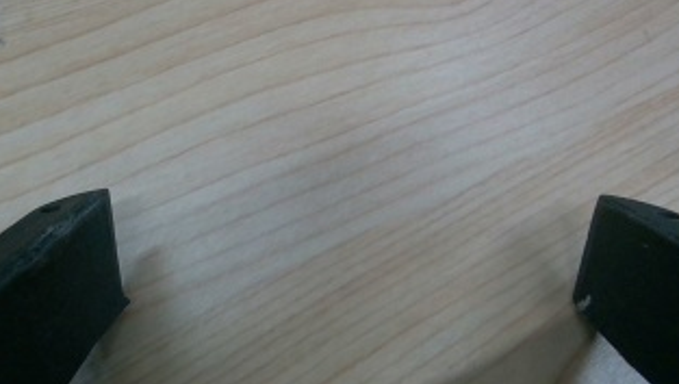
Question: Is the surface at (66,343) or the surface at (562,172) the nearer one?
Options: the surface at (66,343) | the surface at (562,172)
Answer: the surface at (66,343)

